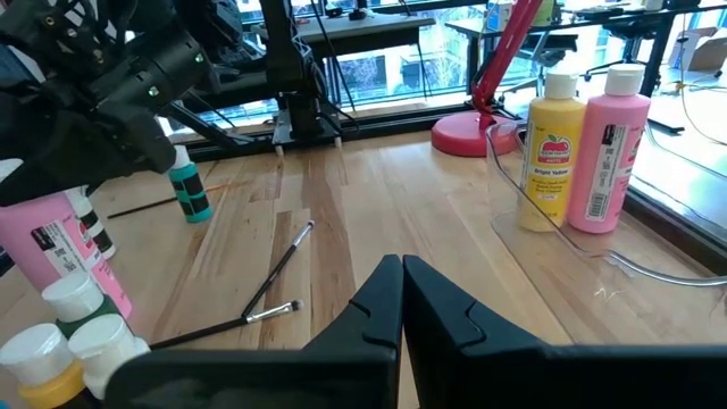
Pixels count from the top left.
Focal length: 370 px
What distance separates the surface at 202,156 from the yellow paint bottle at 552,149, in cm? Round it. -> 58 centimetres
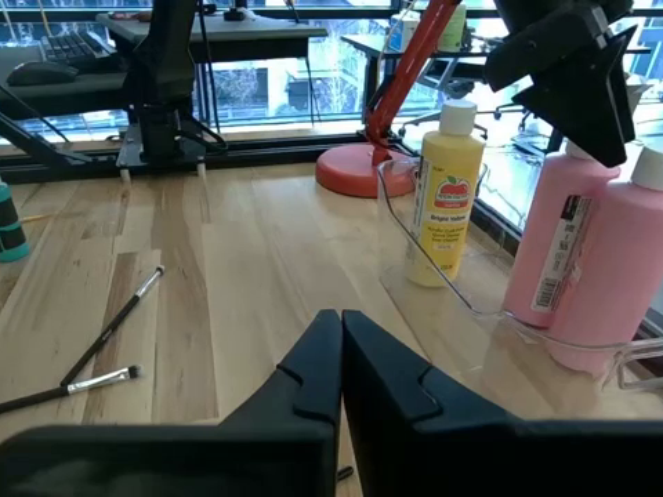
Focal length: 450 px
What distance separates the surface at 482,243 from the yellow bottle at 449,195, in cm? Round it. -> 15 centimetres
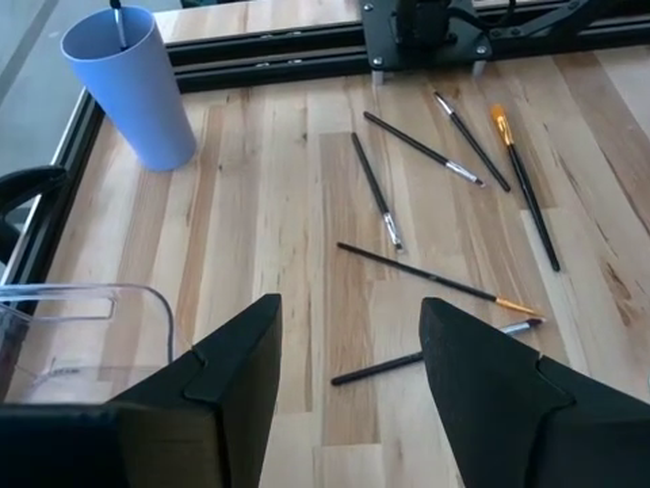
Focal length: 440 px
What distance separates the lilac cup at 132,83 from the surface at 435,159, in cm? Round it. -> 27 centimetres
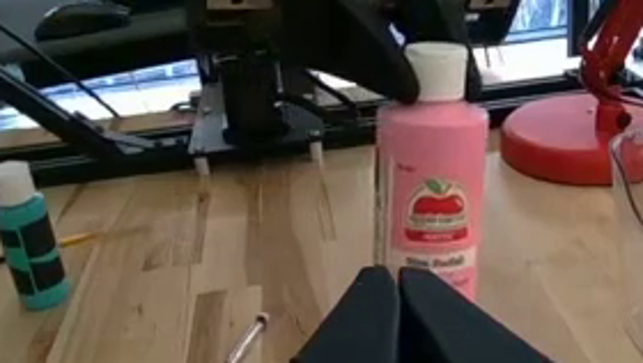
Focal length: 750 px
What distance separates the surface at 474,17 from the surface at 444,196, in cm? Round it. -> 13 centimetres
